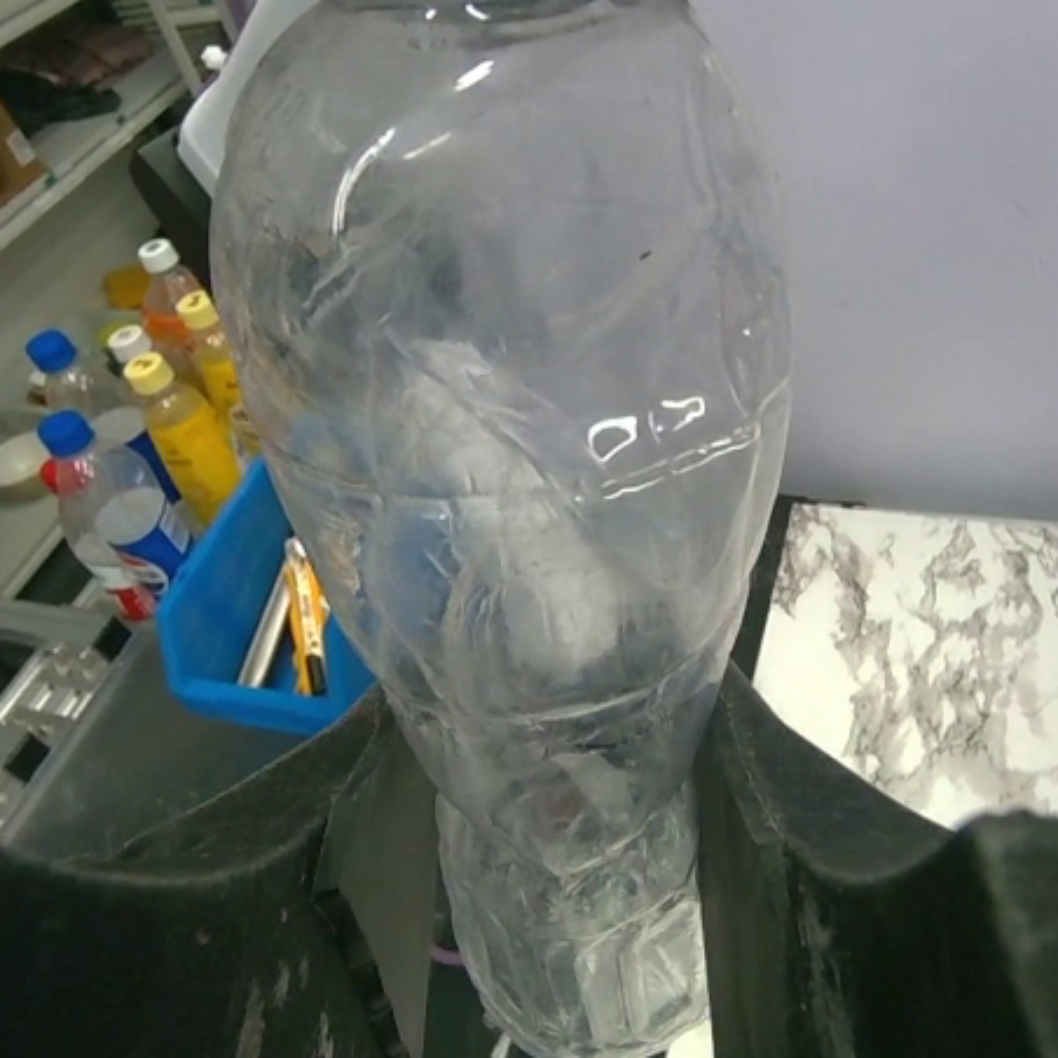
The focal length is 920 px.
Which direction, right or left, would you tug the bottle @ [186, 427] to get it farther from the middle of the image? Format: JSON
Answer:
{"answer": "left"}
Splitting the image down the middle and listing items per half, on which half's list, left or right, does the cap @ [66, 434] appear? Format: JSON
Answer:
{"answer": "left"}
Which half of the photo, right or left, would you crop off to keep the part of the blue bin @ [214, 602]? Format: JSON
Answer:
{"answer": "right"}
